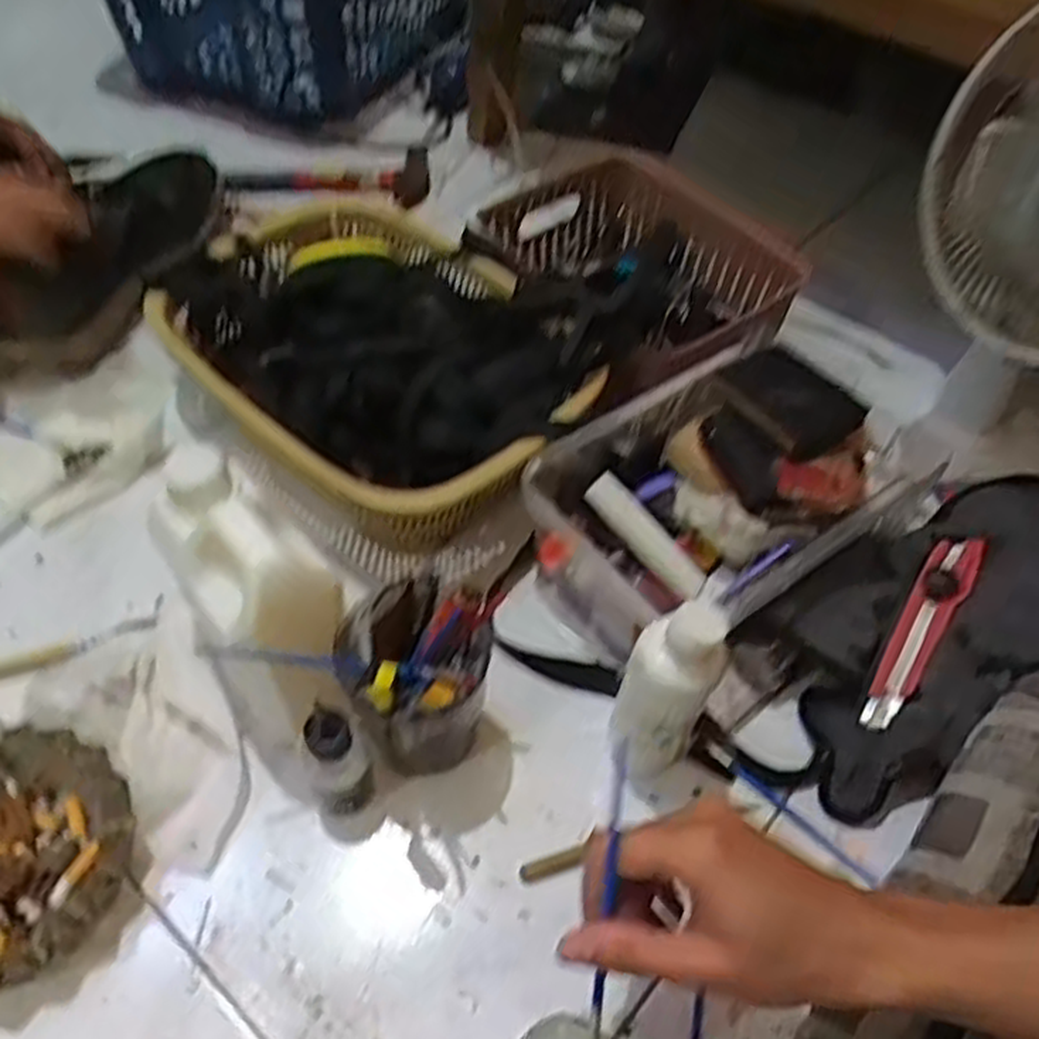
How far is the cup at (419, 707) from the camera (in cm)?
52.8
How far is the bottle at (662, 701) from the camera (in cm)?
50.6
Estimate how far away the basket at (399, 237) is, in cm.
69.1
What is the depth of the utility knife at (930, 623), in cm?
60.0
